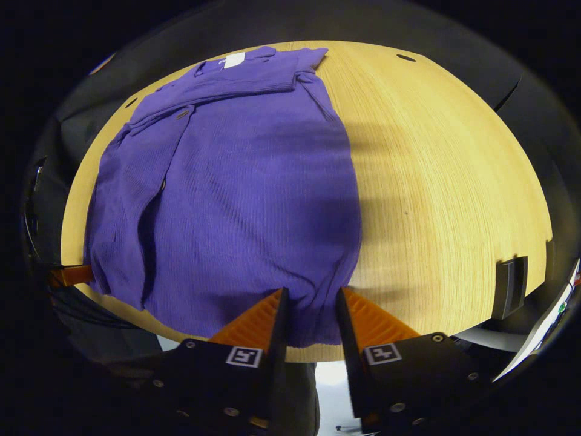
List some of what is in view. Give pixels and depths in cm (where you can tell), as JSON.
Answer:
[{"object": "garment", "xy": [245, 181], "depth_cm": 16.1}, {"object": "white label", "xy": [233, 59]}, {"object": "black clamp", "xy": [509, 284]}]

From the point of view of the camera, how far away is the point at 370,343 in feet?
0.234

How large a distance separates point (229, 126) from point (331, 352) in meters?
0.268

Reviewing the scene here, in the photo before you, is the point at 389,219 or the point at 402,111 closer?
the point at 389,219

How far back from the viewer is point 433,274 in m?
0.125

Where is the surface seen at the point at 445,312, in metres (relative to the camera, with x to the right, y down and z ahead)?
(0.137, 0.096, 0.111)

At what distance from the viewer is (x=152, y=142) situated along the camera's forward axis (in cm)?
19.6

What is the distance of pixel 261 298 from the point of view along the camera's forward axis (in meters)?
0.135

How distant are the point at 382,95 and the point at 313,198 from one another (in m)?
0.212

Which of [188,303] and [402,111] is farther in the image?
[402,111]

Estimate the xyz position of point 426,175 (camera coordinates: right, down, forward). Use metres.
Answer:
(0.132, -0.049, 0.152)

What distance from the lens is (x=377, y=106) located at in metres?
0.188

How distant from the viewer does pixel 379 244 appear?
5.48 inches

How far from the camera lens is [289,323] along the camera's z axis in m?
0.125

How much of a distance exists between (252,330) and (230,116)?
0.774 feet

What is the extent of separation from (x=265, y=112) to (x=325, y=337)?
252mm

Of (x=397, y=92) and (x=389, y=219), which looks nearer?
(x=389, y=219)

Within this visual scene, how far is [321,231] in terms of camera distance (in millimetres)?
143
